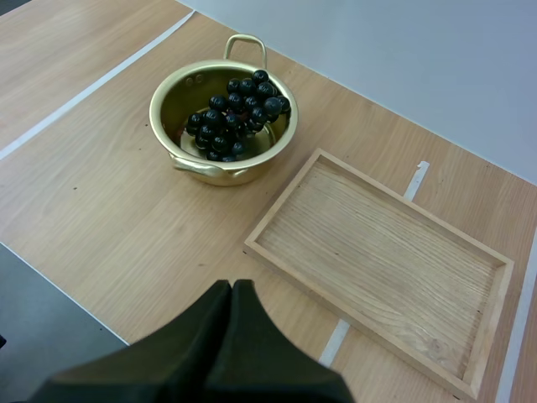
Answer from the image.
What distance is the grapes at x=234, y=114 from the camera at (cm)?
I'd say 38.7 cm.
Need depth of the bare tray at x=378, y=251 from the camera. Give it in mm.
Depth: 371 mm.
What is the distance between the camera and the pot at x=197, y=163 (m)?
Close to 0.301 m.
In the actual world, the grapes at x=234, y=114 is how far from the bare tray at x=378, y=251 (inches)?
~9.1 in
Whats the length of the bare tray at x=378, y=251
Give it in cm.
I'd say 26.0 cm.
